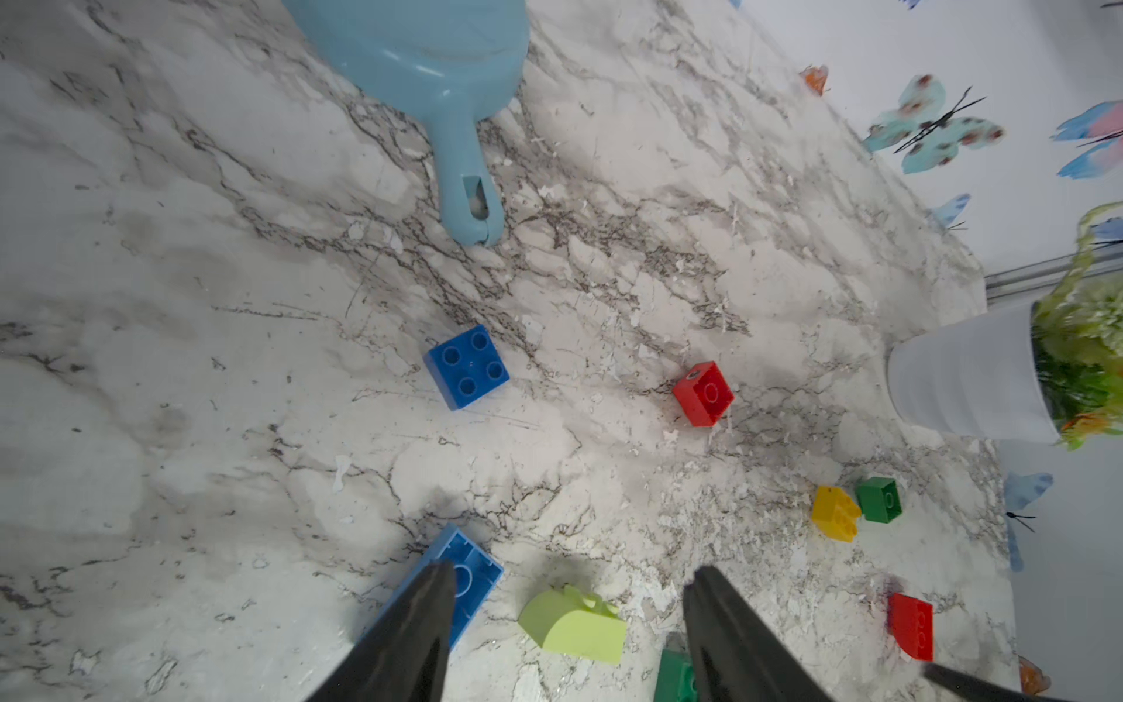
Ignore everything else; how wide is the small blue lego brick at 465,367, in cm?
About 3.4 centimeters across.
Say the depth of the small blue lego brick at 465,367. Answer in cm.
19.9 centimeters or so.
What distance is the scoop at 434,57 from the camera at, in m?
Roughly 0.209 meters from the viewpoint.
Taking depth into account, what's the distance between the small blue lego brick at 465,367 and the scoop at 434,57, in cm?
Estimated: 15.5 centimeters.
